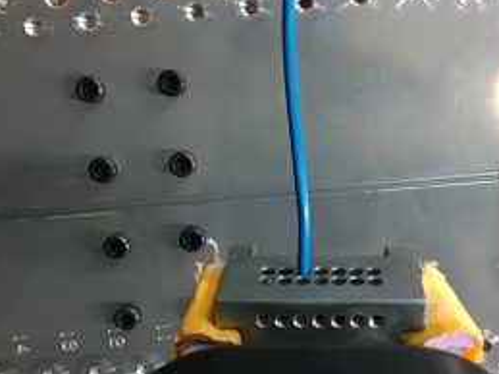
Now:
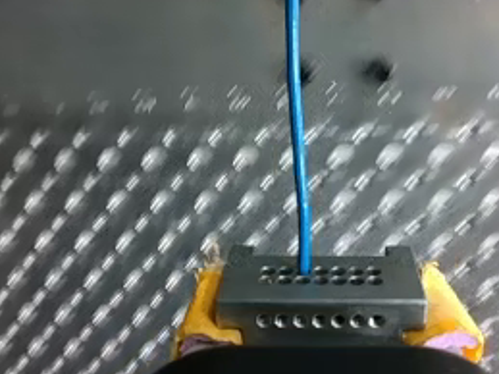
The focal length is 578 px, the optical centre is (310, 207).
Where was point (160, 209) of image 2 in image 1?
out of view
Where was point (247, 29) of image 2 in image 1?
[71, 281]
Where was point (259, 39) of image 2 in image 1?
[83, 289]
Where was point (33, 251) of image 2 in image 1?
out of view
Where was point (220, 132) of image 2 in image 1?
[51, 373]
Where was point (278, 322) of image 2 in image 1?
moved
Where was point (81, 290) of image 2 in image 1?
out of view
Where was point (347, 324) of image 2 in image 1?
moved
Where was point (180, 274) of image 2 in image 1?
out of view
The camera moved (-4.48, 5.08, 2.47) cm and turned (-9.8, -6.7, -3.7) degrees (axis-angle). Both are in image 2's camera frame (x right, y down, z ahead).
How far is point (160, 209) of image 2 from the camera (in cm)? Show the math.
Same point in image 1: out of view, so can't triangulate
Estimated depth ≈ 25.6 cm
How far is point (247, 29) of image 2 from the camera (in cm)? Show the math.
Same point in image 1: (71, 281)
Lens distortion: small
Corrected for the turn = (71, 281) rotated by (9.8, 6.7, 3.7) degrees = (147, 168)
Shift in y = 168 - 29 = 139 px
Pixels from centre = 168 - 207 = -39 px
Depth = (focal length × move down - pixels from centre × move ahead) / shift = (578 × 5.08 - (-39) × 2.47) / 139 = (2936.24 - (-96.33)) / 139 = 3032.57 / 139 = 21.8 cm
